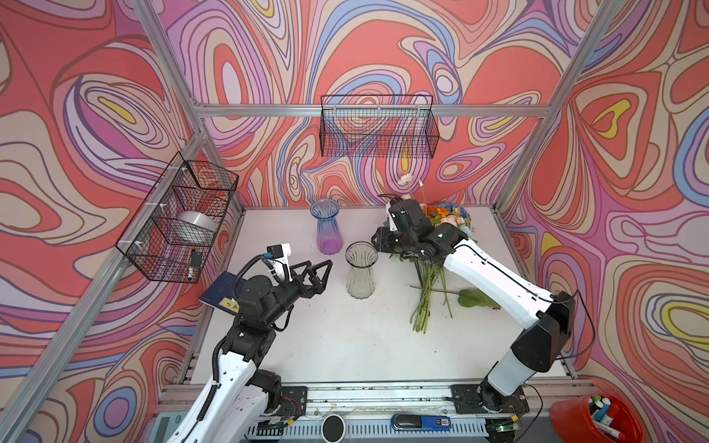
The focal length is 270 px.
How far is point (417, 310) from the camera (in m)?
0.903
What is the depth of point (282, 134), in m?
1.017
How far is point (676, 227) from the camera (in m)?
0.570
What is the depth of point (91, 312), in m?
0.541
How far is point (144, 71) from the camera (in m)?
0.734
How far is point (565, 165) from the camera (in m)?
0.878
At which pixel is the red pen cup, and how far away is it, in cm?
(598, 417), 66.6 cm
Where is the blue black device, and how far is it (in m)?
(403, 422), 0.665 m
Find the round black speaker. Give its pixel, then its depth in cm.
(333, 426), 66.3 cm
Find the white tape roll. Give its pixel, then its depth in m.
(196, 227), 0.713 m
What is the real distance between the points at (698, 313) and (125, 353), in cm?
123.7
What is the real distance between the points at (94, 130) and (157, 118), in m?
0.216
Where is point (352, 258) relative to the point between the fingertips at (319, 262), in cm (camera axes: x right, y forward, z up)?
8.3, 12.3, -0.2
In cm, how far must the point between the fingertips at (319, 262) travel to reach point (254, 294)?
21.8
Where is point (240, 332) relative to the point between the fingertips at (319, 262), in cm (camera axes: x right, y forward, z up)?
-13.7, -17.1, -12.3
